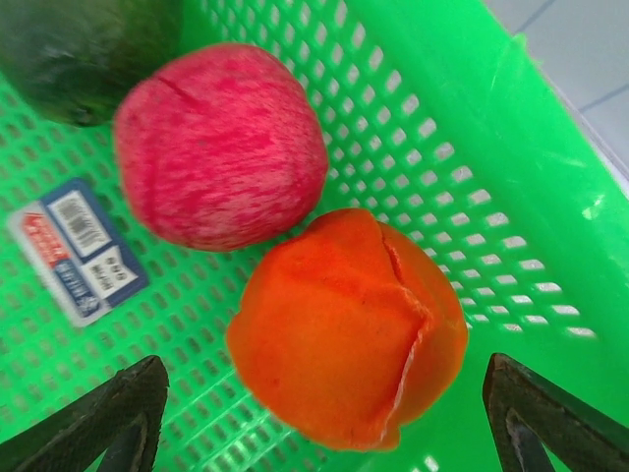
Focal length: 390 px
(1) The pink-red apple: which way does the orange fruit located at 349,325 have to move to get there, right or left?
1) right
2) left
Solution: 2
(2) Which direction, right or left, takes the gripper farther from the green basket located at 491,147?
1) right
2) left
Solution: 2
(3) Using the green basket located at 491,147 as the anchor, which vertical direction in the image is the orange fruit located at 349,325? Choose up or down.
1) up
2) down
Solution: 2
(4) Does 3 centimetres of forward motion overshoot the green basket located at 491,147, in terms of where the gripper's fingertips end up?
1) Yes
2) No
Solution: 1
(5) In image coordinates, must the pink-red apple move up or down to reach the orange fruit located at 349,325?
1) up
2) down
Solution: 2
